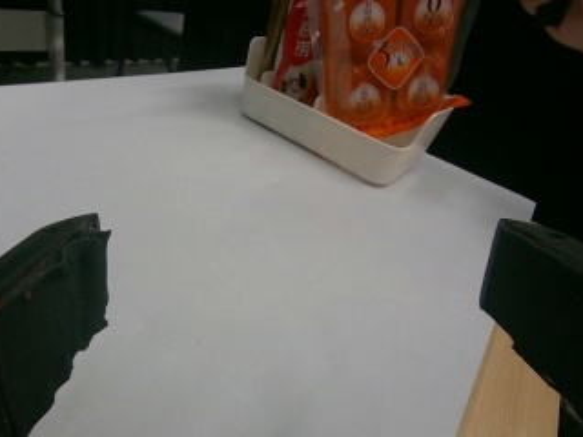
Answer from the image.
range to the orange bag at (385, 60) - 42.4 cm
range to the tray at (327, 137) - 44.7 cm
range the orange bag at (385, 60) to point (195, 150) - 21.9 cm
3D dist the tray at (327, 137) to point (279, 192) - 10.9 cm
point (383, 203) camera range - 42.0 cm
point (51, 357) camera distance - 6.5 cm
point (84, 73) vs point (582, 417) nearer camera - Point (582, 417)
